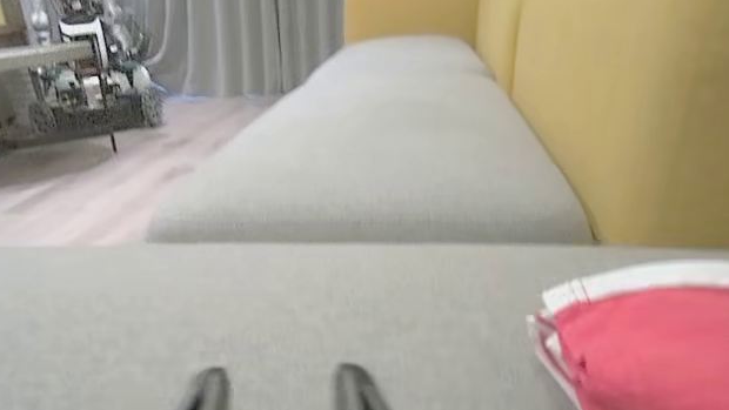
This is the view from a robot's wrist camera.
The actual distance between the point at (476, 38) and the point at (421, 47) is close to 0.46m.
The straight-line distance between the point at (474, 14) and the point at (62, 80) is 1.75m.
Relative to the camera, the point at (582, 363) sits at a depth of 0.24m.
The point at (474, 14) has a depth from the camera of 2.50m.
Taking depth into account, the point at (582, 363) and the point at (523, 334) are 0.11m apart.
